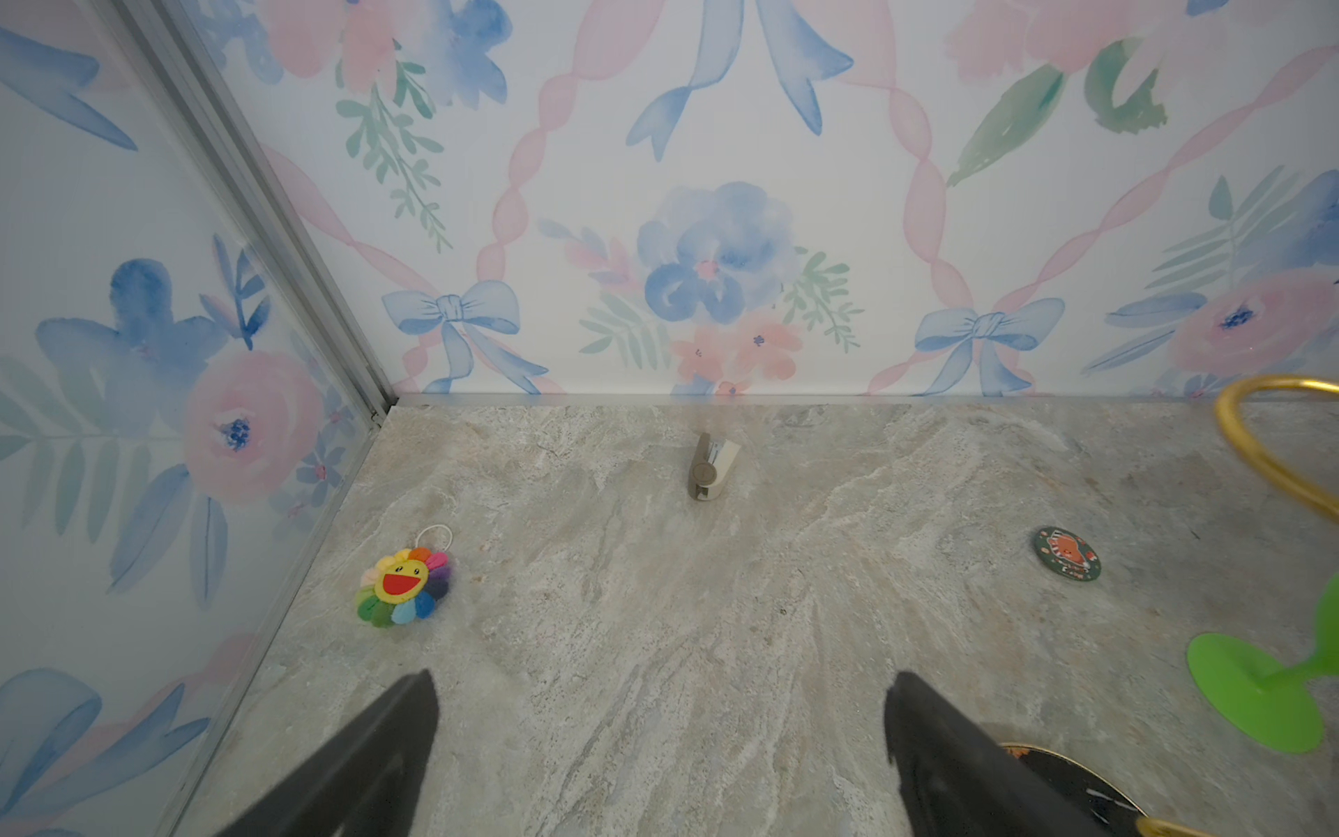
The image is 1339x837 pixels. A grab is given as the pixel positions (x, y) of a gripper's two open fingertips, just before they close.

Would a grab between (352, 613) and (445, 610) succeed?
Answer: Yes

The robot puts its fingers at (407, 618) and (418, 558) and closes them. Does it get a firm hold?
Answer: No

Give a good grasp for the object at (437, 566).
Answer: [[402, 640], [422, 541]]

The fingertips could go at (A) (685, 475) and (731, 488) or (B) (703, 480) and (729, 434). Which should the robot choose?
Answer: A

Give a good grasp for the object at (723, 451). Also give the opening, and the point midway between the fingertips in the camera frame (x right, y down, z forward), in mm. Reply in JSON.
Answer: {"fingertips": [[684, 465], [739, 480]], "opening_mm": 56, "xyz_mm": [50, 43, 461]}

